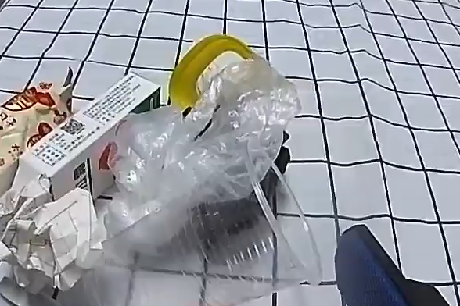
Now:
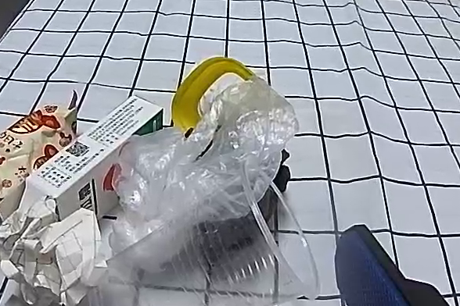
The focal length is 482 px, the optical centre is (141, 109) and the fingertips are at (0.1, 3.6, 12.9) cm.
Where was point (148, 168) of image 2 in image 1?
[145, 147]
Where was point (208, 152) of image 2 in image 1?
[207, 132]
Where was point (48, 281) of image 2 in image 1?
[42, 263]
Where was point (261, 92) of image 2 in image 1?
[262, 71]
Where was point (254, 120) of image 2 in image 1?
[255, 100]
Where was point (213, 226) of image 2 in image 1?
[212, 208]
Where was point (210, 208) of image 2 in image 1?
[210, 189]
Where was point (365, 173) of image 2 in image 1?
[366, 157]
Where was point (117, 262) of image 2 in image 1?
[113, 244]
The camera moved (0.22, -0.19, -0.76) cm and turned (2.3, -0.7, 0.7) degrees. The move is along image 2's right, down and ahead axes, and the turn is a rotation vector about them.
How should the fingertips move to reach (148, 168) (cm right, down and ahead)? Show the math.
Same point in image 1: (145, 147)
Lens distortion: small
Without the rotation = (145, 147) rotated by (-2.3, 0.7, -0.7) degrees = (152, 166)
Parallax in x = 152 - 148 = 4 px, too small to triangulate
Depth ≈ 26.5 cm
Right of the camera = (x - centre x) × depth / focal length = (148 - 141) × 26.5 / 482 = 0.4 cm
Down from the camera = (y - centre y) × depth / focal length = (168 - 109) × 26.5 / 482 = 3.2 cm
From the fingertips = (right, down, depth) - fingertips = (0.4, 3.2, 26.5) - (0.1, 3.6, 12.9) = (0.3, -0.4, 13.6) cm
Between the fingers? no
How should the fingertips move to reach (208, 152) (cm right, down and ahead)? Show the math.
Same point in image 1: (207, 132)
Lens distortion: small
Without the rotation = (207, 132) rotated by (-2.3, 0.7, -0.7) degrees = (214, 151)
Parallax in x = 214 - 208 = 6 px, too small to triangulate
Depth ≈ 26.8 cm
Right of the camera = (x - centre x) × depth / focal length = (208 - 141) × 26.8 / 482 = 3.7 cm
Down from the camera = (y - centre y) × depth / focal length = (152 - 109) × 26.8 / 482 = 2.4 cm
From the fingertips = (right, down, depth) - fingertips = (3.7, 2.4, 26.8) - (0.1, 3.6, 12.9) = (3.6, -1.2, 13.9) cm
Between the fingers? no
